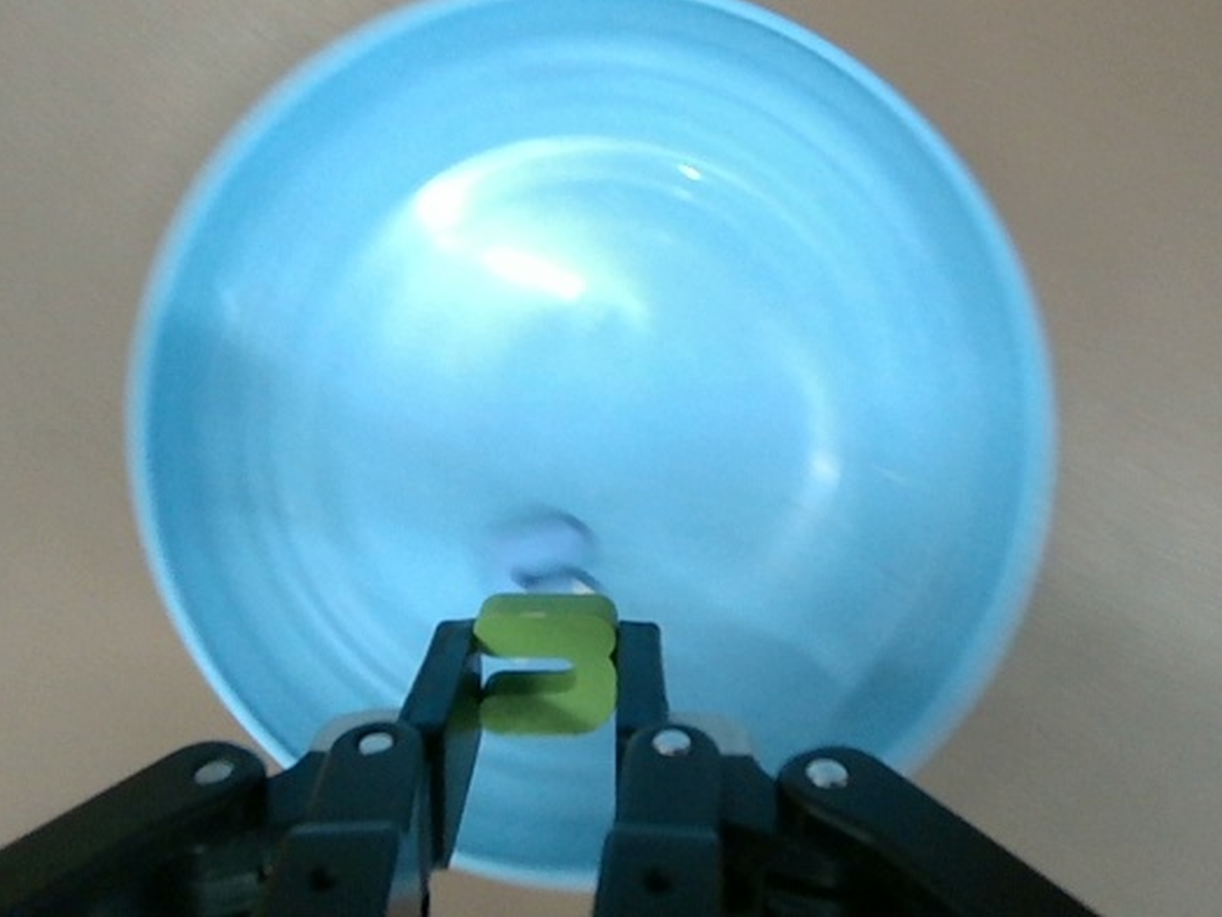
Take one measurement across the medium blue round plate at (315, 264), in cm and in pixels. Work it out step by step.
Physical span ≈ 19.6 cm
Opposite edges: (136, 363), (1048, 377)
Span in pixels = sqrt((1048 - 136)^2 + (377 - 363)^2) = 912 px
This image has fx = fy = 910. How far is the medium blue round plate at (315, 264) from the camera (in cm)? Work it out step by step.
Depth = focal length * physical span / span in pixels = 910 * 19.6 / 912 = 19.6 cm
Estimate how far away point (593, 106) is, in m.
0.209
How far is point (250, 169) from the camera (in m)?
0.196
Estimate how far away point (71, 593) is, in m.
0.229
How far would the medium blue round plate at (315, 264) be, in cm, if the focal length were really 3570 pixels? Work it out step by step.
Depth = focal length * physical span / span in pixels = 3570 * 19.6 / 912 = 76.7 cm
